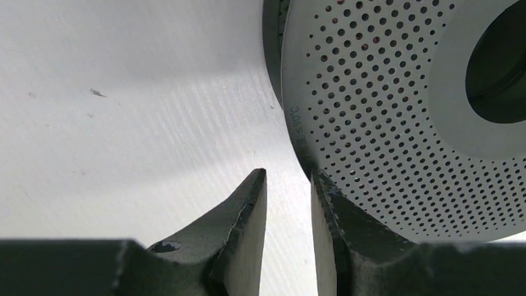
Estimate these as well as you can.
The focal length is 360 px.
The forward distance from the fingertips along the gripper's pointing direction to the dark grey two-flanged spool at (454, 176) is 1.7 centimeters.
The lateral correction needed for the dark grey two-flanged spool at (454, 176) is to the right.
